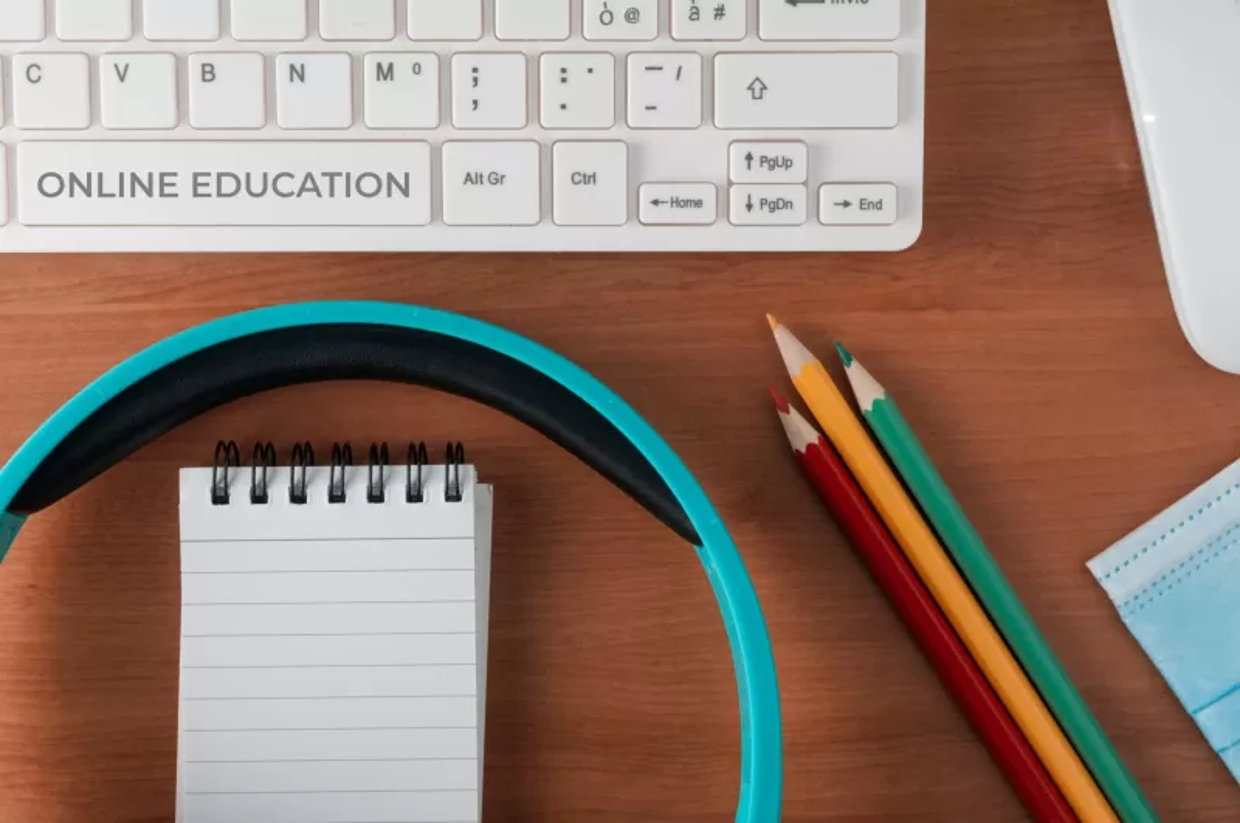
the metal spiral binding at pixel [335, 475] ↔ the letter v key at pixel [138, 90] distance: 8.7 cm.
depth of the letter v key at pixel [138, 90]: 29.9 cm.
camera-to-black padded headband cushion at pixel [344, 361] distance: 30.1 cm.
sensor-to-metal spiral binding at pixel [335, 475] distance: 30.8 cm.
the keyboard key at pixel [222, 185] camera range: 30.1 cm.
